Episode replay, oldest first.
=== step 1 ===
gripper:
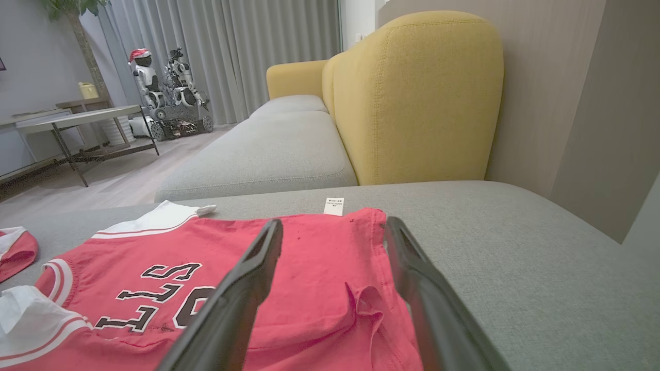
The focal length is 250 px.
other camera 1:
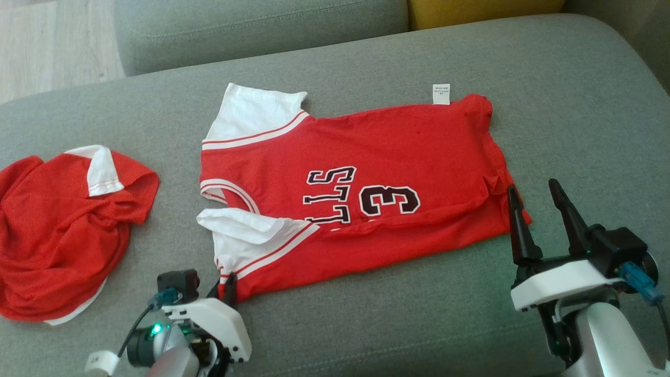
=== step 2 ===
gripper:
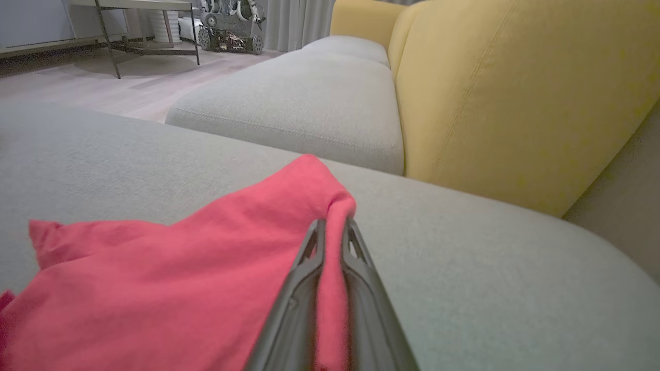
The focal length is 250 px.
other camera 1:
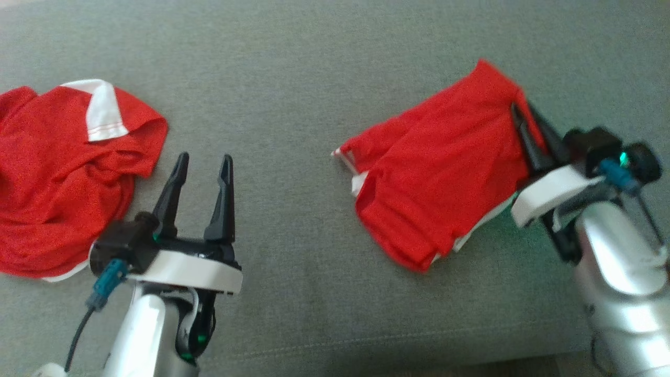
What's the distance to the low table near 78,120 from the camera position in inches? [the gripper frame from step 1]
66.7 in
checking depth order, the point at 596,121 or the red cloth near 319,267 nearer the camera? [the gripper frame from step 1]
the red cloth near 319,267
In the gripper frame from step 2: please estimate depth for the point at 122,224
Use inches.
6.1 in
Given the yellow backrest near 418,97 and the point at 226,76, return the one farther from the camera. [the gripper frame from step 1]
the point at 226,76
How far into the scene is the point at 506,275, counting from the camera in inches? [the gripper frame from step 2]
9.2 in
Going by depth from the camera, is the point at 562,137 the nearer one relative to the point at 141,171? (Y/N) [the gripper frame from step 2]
N
